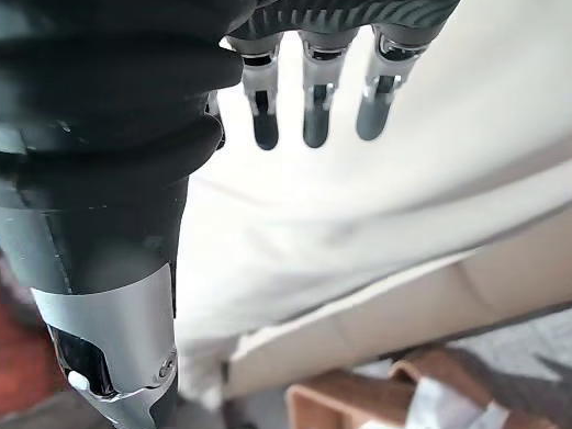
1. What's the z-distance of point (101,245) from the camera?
about 6.1 centimeters
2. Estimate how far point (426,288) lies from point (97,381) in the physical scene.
about 43.9 centimeters
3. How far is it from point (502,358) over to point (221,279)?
about 49.4 centimeters
